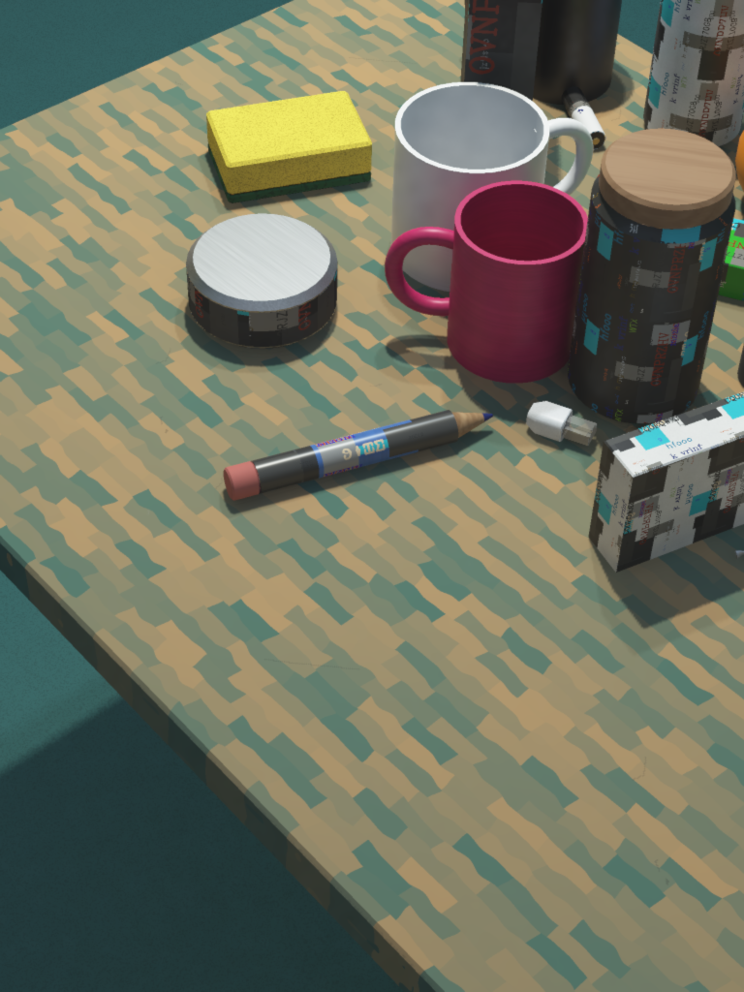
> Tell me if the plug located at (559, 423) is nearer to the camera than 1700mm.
yes
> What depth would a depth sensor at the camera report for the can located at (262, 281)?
1024mm
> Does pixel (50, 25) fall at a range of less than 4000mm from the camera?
yes
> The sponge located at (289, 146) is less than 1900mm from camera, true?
yes
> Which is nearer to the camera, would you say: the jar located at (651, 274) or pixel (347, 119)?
the jar located at (651, 274)
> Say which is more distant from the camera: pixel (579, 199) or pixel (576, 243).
pixel (579, 199)
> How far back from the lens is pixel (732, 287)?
1069mm
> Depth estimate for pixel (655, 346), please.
954mm
